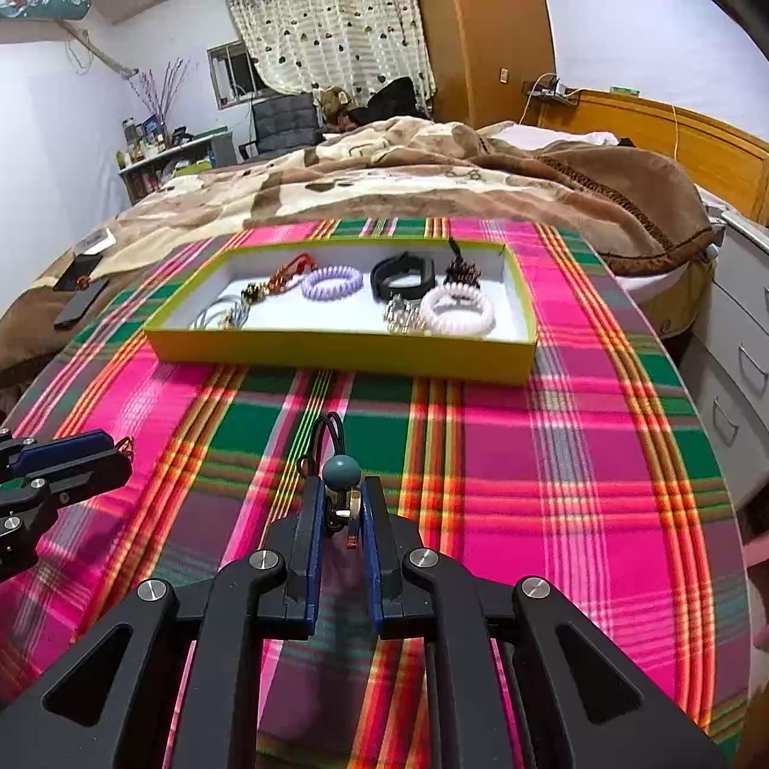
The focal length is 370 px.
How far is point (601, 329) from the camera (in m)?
0.229
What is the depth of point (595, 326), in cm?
23.3
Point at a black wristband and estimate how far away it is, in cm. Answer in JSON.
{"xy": [392, 268], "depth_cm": 30.7}
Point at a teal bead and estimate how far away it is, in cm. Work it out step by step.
Position in the image: (339, 474)
Edges: (333, 456), (350, 490)
Apparent size = sqrt((350 - 333)^2 + (490 - 456)^2) = 38 px
True size ≈ 1.3 cm
Distance = focal length * true size / apparent size = 370 * 1.3 / 38 = 12.7 cm
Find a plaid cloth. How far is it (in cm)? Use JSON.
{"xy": [582, 476], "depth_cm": 15.4}
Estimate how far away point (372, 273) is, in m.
0.295
